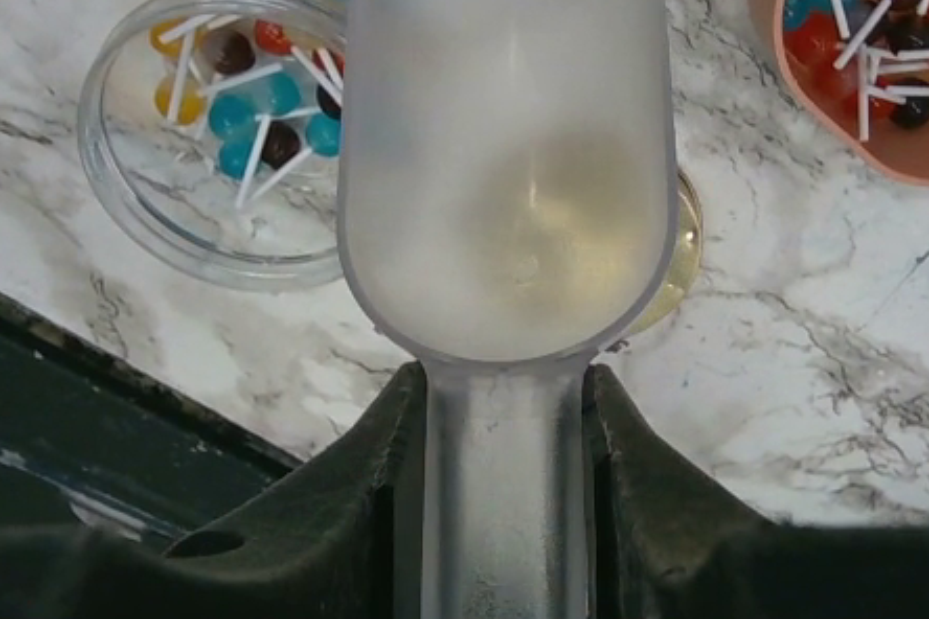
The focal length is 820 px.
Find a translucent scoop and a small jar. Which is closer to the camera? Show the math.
Translucent scoop: pixel (507, 233), depth ≈ 13.1 cm
Small jar: pixel (208, 130), depth ≈ 26.9 cm
Comparison: 13.1 < 26.9
Closer: translucent scoop
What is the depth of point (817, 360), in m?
0.340
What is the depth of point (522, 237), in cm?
13.1
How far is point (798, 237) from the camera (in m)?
0.304
